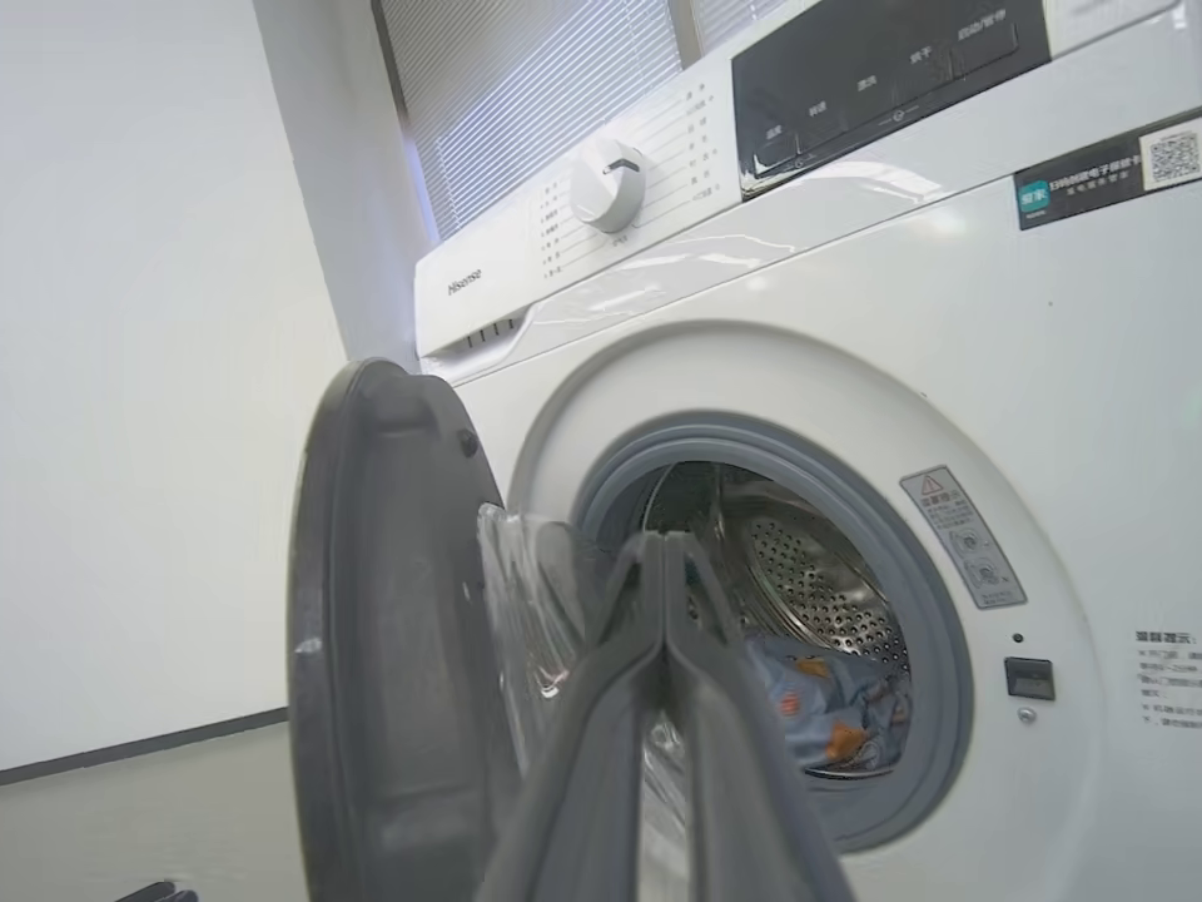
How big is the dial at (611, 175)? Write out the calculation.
Physical size: about 5.5 cm
Opposite edges: (587, 223), (626, 146)
Apparent size = sqrt((626 - 587)^2 + (223 - 146)^2) = 86 px
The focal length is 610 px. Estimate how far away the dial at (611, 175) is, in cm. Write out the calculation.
Distance from the camera = focal length * physical size / apparent size = 610 * 5.5 / 86 = 39.0 cm
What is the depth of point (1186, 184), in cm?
21.4
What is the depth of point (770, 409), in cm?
36.9
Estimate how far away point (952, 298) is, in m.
0.276
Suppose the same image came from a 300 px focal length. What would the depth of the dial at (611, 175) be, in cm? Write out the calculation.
Distance from the camera = focal length * physical size / apparent size = 300 * 5.5 / 86 = 19.2 cm
